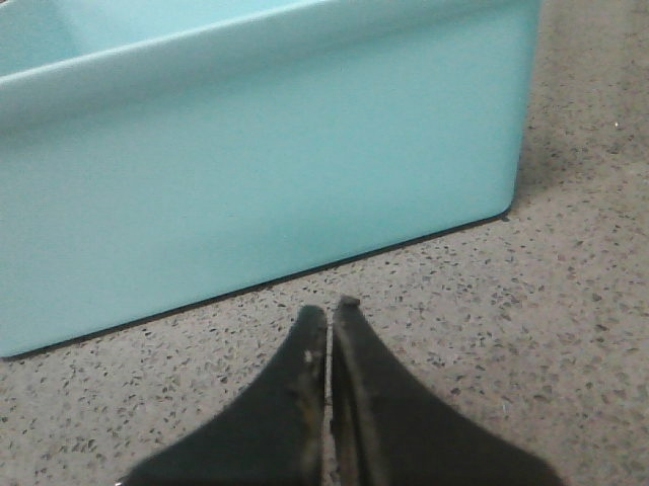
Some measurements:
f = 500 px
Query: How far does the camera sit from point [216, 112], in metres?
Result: Roughly 0.151 m.
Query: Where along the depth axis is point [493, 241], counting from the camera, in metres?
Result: Roughly 0.198 m.
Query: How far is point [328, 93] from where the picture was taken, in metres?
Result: Roughly 0.156 m.
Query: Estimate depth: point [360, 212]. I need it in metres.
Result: Roughly 0.185 m.
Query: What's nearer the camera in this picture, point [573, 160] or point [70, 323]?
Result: Point [70, 323].
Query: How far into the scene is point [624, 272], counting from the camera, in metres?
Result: Roughly 0.174 m.
